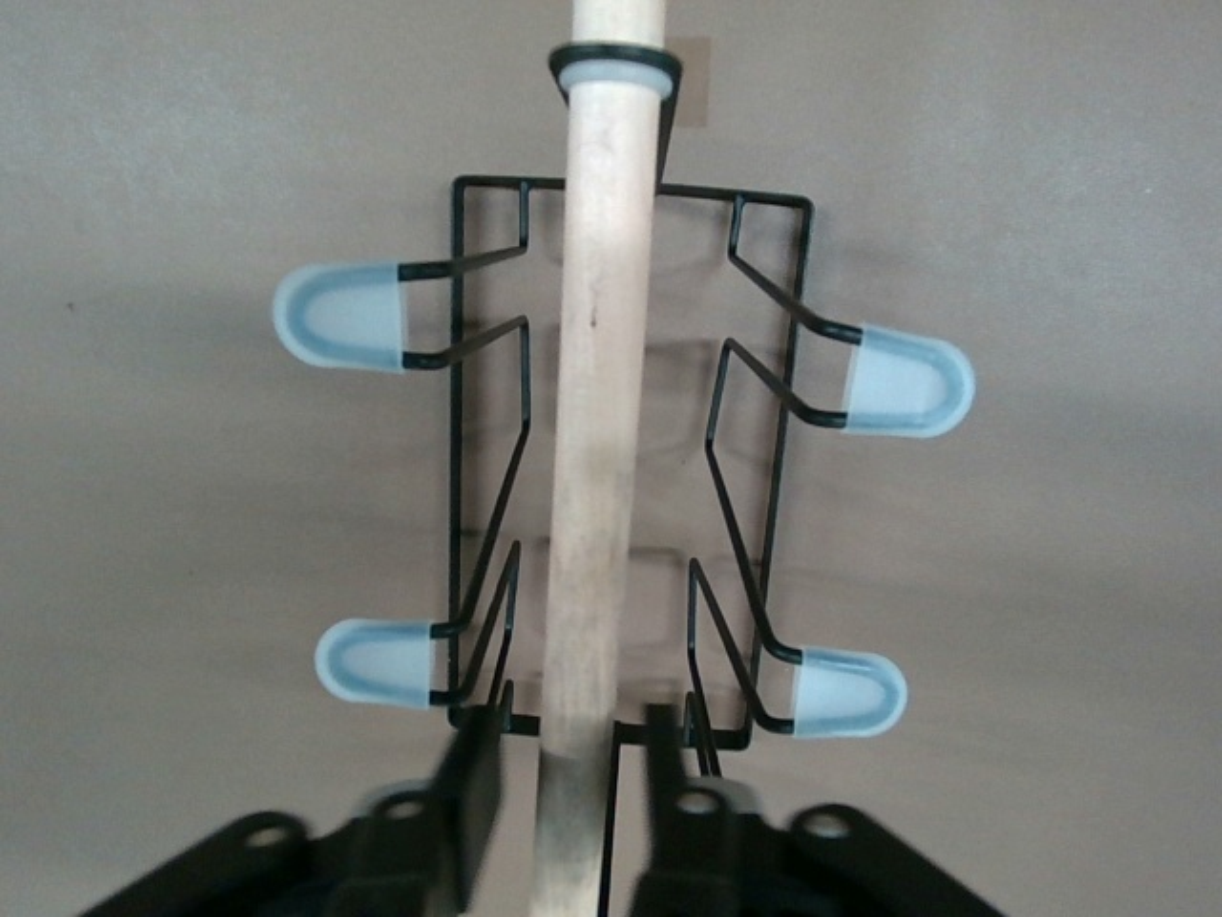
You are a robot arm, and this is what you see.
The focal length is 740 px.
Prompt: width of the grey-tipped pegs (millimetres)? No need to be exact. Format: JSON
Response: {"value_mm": 24}

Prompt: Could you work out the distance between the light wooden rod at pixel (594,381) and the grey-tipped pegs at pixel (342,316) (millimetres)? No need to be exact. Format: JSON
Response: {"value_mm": 53}

